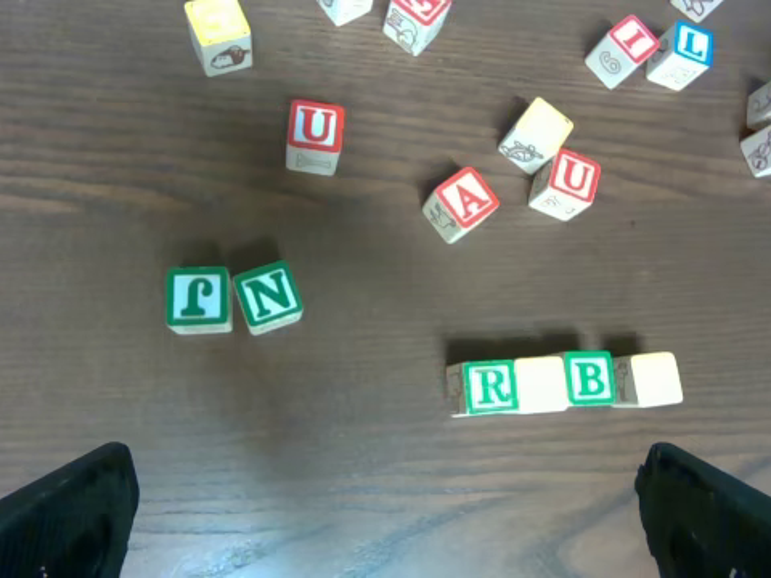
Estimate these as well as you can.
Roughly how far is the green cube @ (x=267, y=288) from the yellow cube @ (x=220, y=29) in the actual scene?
about 15.3 cm

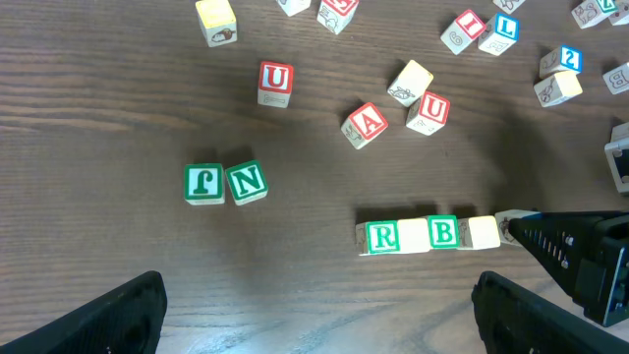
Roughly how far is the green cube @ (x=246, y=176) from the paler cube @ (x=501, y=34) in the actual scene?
about 33.0 cm

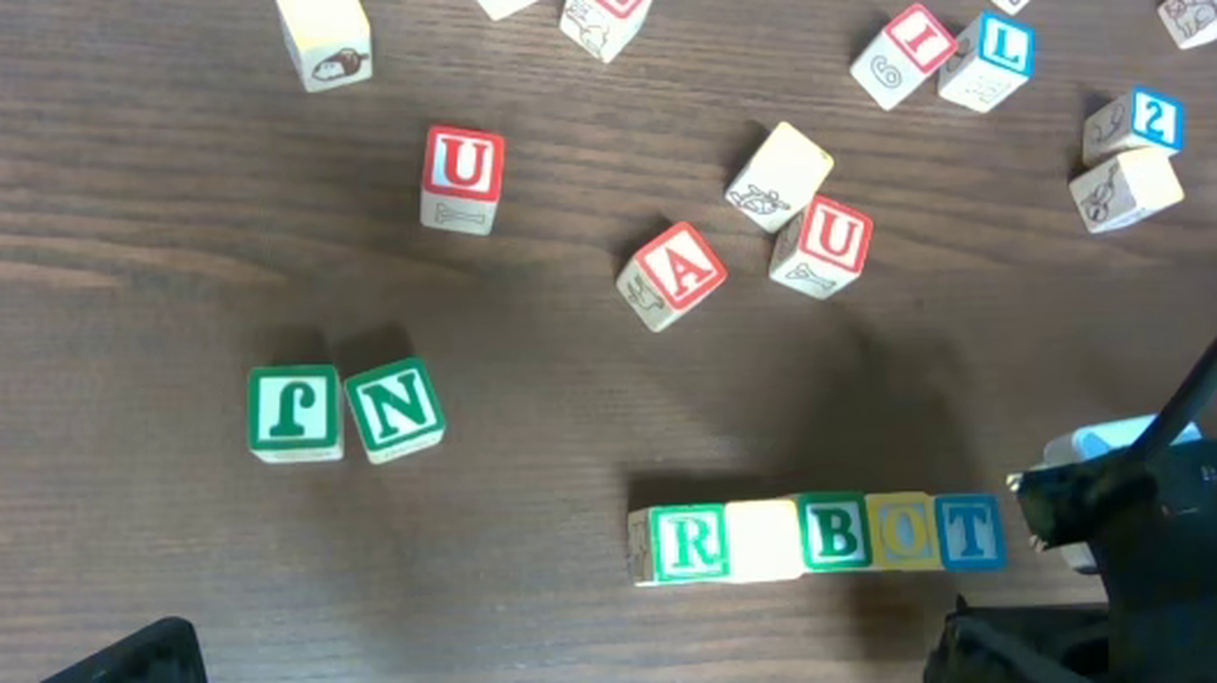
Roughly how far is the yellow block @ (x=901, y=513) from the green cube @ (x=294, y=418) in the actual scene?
about 23.3 cm

